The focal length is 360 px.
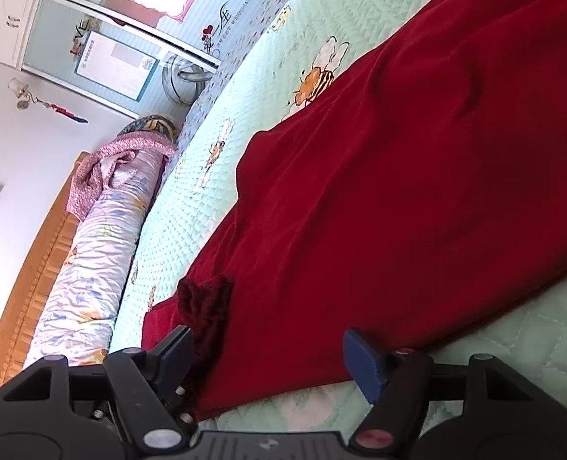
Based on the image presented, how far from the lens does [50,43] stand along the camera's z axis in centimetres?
204.3

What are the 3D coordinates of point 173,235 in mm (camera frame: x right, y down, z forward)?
(-227, 11, 720)

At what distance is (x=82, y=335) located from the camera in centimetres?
97.9

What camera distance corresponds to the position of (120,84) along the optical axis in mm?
2393

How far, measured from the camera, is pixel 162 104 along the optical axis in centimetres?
254.5

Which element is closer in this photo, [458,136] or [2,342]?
[458,136]

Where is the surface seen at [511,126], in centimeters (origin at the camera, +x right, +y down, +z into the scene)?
(8.9, -4.2, 11.7)

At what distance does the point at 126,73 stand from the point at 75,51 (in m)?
0.468

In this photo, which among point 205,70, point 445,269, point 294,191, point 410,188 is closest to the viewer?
point 445,269

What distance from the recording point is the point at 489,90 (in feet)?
0.428

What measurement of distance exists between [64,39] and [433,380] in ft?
9.735

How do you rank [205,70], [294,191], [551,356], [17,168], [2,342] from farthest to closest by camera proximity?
[205,70] > [17,168] > [2,342] > [294,191] > [551,356]

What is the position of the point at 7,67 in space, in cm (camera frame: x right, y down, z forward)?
(-220.9, -136.6, 205.9)

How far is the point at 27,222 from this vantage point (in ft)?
5.339

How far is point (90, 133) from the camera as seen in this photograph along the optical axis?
2.230 m

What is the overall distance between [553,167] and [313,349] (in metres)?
0.137

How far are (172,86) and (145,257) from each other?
1.907 meters

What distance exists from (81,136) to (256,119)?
2.221 m

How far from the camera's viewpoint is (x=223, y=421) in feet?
0.768

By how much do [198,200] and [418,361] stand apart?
581 millimetres

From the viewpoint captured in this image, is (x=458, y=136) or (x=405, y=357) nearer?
(x=405, y=357)

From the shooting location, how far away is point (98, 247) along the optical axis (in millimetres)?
1179

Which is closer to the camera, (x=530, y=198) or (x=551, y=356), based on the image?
(x=551, y=356)
